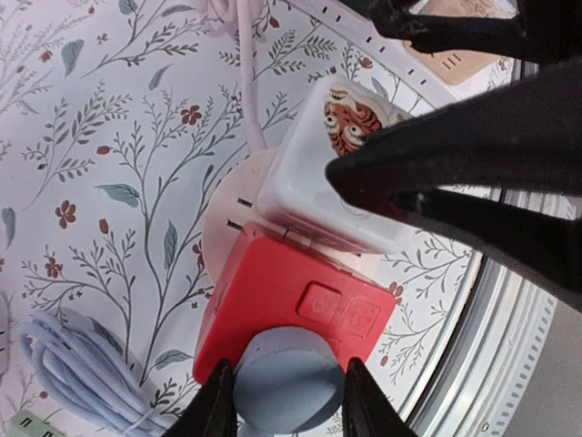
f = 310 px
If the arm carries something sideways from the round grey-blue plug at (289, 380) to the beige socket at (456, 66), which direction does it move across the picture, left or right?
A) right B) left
A
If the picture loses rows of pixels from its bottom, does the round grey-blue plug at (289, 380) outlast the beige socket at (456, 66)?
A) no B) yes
A
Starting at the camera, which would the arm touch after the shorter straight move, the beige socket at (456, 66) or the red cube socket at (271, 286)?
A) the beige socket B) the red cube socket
B
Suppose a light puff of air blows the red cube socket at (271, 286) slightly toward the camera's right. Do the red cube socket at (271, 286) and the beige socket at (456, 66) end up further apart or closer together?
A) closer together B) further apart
A
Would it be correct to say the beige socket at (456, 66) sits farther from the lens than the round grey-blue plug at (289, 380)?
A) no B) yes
B
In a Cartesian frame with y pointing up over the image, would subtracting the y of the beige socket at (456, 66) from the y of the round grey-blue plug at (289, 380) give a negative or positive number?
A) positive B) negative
B
